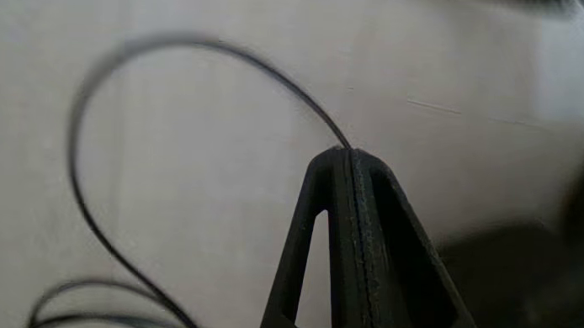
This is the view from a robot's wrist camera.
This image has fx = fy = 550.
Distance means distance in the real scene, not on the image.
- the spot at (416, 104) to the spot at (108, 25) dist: 29.4 centimeters.
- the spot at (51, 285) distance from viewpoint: 66.0 centimeters.
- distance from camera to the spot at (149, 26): 50.1 centimeters.
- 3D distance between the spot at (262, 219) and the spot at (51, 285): 28.2 centimeters.
